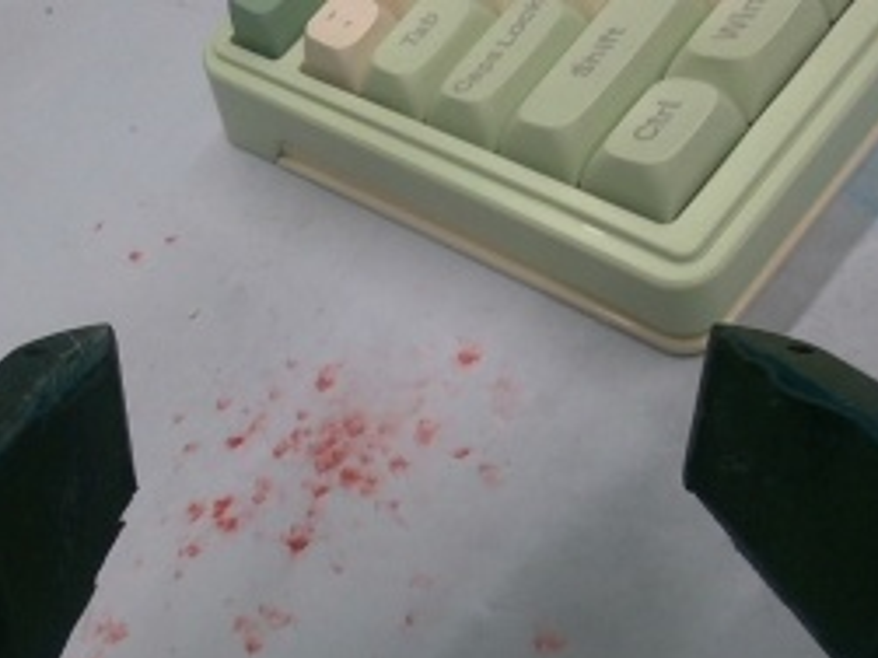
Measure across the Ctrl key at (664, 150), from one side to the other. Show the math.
Actual size ≈ 1.7 cm
Edges: (623, 118), (702, 181)
Size in pixels = sqrt((702 - 623)^2 + (181 - 118)^2) = 101 px
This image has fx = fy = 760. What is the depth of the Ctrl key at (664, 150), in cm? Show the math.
Depth = focal length * actual size / size in pixels = 760 * 1.7 / 101 = 12.8 cm
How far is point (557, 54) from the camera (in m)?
0.14
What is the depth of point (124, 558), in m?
0.17
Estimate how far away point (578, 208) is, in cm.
13.1
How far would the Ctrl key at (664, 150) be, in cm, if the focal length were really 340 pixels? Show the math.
Depth = focal length * actual size / size in pixels = 340 * 1.7 / 101 = 5.7 cm
